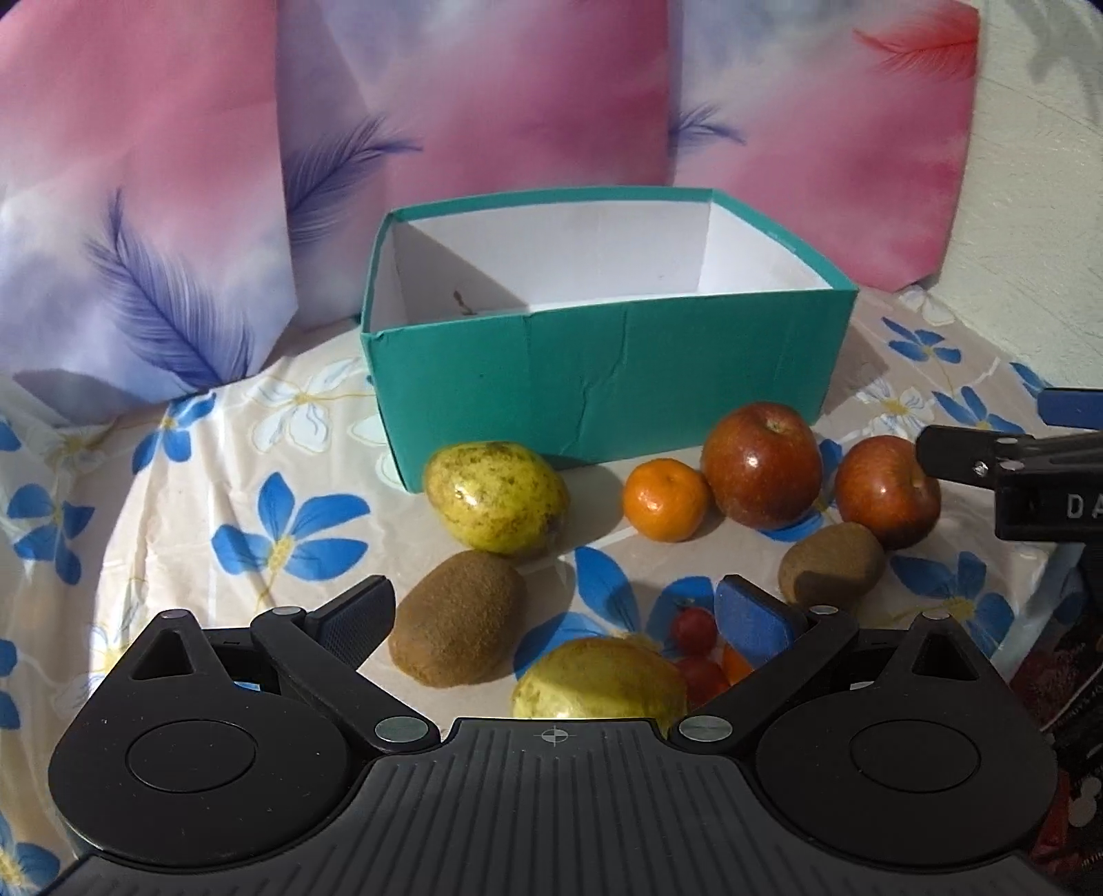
Suppose another picture is butted against this photo's right edge. Is the flowered cloth near (x=243, y=499) nearer that shared border than the opposite edge?
no

False or true: the teal box near (x=587, y=324) is not smaller than the speckled yellow-green fruit near (x=500, y=499) in real life?
true

